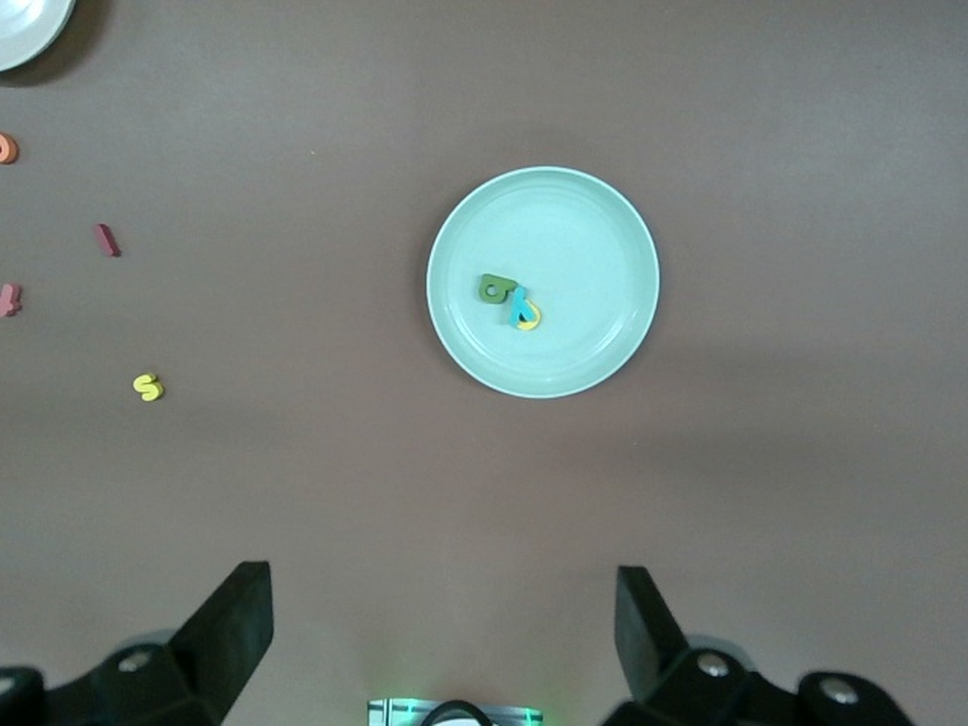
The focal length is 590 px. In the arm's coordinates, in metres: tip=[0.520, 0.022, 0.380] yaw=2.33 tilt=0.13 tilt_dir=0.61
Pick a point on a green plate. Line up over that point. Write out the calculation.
Green plate: pixel (592, 241)
Where the gripper would land: (479, 328)
Offset right in the picture ~ 0.099 m
Offset up in the picture ~ 0.077 m
Picture right, in the arm's axes = (cos(yaw), sin(yaw)) = (cos(2.33), sin(2.33)) = (-0.688, 0.725)
Picture up, in the arm's axes = (-sin(yaw), cos(yaw)) = (-0.725, -0.688)
Move = offset right * picture right + offset up * picture up = 0.099 * (-0.688, 0.725) + 0.077 * (-0.725, -0.688) = (-0.124, 0.019) m
New position = tip + move = (0.520, 0.022) + (-0.124, 0.019) = (0.396, 0.041) m
Length of the move = sqrt((-0.124)**2 + 0.019**2) = 0.125 m
Lined up to begin with (within 0.02 m)? 0.125 >= 0.02, so no
